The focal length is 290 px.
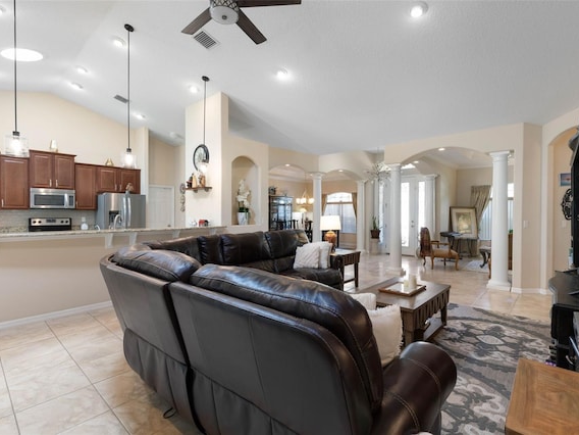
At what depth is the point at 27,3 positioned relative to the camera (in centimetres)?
311

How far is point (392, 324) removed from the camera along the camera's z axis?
4.32 feet

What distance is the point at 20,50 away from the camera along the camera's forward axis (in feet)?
13.2

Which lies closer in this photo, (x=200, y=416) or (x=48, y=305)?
(x=200, y=416)

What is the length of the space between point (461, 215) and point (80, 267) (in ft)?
30.0

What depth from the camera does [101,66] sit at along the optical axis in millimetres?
4598

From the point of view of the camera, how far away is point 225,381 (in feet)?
4.31

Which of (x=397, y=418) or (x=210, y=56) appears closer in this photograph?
(x=397, y=418)

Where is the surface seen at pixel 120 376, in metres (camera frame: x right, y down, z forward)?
(-1.32, 1.24, 2.28)

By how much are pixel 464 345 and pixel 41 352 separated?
155 inches

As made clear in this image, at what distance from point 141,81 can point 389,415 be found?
18.1ft

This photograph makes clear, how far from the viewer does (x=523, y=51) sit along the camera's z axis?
3.12 metres

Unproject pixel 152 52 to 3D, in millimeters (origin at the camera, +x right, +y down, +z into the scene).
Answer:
(-1871, -2244, 3978)

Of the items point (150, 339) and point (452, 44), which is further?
point (452, 44)

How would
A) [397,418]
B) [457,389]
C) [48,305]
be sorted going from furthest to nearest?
[48,305]
[457,389]
[397,418]

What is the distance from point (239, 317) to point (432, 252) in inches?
261

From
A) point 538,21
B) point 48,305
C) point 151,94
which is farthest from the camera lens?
point 151,94

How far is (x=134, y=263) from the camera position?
178 centimetres

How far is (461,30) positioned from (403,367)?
326cm

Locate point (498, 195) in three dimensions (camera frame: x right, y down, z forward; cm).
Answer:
(350, -37, 493)

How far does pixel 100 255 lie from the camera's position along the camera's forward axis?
381 cm

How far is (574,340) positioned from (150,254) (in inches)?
102

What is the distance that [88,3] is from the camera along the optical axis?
3.26 metres
